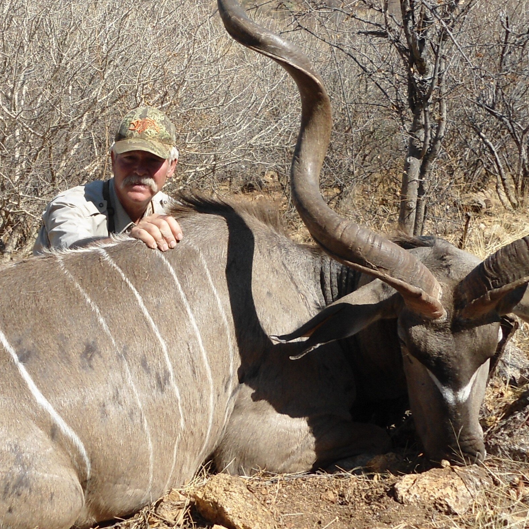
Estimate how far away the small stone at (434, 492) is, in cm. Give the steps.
Opposite edges: (392, 494), (483, 489)
Physical size ~ 33.7 cm
Size in pixels = sqrt((483 - 392)**2 + (494 - 489)**2) = 91 px
Focal length ~ 830 px
Distance from the camera = focal length * physical size / size in pixels = 830 * 33.7 / 91 = 307.4 cm
